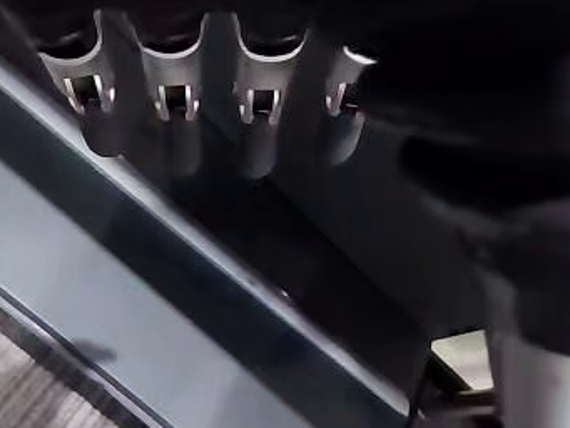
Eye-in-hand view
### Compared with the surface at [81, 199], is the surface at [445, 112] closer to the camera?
yes

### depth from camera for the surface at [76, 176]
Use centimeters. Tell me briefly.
The surface at [76, 176] sits about 52.1 cm away.

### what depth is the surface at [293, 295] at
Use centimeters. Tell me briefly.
Approximately 62.0 cm.

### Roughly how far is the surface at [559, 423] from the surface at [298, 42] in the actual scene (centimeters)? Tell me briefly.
Estimated: 9.3 cm.

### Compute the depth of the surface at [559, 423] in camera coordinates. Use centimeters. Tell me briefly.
About 8.7 cm from the camera.

